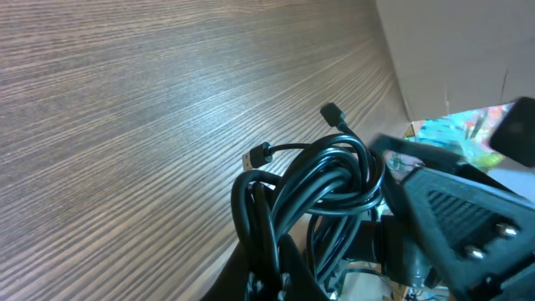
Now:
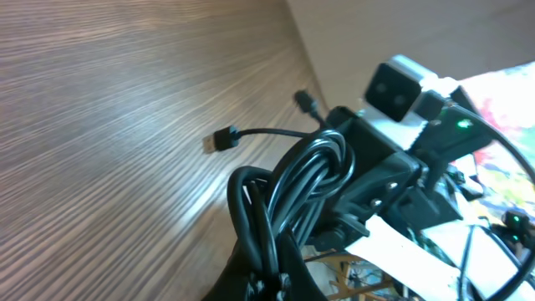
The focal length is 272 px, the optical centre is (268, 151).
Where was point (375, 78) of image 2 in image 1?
moved
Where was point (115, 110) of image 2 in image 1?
[187, 98]
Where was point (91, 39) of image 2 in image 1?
[172, 26]
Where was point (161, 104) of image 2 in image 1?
[232, 94]
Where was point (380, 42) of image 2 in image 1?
[485, 35]
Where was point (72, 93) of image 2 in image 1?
[150, 78]
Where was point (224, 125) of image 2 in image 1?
[291, 122]
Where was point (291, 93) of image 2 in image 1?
[367, 90]
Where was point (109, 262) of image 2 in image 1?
[168, 248]
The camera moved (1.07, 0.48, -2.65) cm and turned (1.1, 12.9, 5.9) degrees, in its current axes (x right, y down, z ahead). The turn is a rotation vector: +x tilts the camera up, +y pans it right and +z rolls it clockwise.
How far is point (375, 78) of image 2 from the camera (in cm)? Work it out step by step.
Same point in image 1: it moved, so can't triangulate
Estimated depth ≈ 23.0 cm
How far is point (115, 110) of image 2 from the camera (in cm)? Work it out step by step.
Same point in image 1: (187, 98)
Lens distortion: small
With the camera's turn undone = (187, 98) rotated by (-1.1, -12.9, -5.9) degrees = (109, 111)
Shift in x = 109 - 115 = -6 px, too small to triangulate
Estimated depth ≈ 29.7 cm
